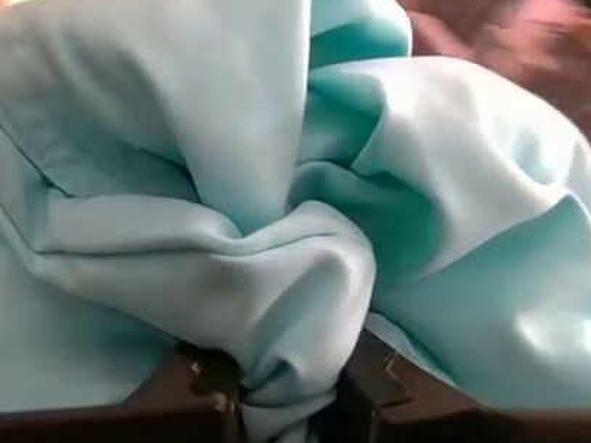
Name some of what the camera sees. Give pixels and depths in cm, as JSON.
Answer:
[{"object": "teal garment", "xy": [279, 352], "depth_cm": 7.6}]

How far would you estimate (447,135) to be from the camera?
97 millimetres

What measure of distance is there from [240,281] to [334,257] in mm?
17

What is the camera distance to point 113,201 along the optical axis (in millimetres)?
85

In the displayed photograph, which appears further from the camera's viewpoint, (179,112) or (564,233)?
(564,233)

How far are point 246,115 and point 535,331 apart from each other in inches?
3.17

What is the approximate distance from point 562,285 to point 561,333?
1.1 centimetres

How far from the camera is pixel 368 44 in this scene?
10.9cm

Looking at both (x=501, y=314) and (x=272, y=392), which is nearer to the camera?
(x=272, y=392)

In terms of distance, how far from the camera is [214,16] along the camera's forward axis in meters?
0.086

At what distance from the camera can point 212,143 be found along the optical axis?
0.084m

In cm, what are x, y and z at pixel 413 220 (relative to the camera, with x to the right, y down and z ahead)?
(2.4, 0.0, 10.1)

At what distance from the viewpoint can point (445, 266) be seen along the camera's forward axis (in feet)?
0.354

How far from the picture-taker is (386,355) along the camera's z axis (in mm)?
76

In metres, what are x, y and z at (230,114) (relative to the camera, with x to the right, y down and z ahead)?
(-0.012, -0.020, 0.085)

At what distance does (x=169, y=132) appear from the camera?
0.279ft

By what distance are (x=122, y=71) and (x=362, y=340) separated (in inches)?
2.49
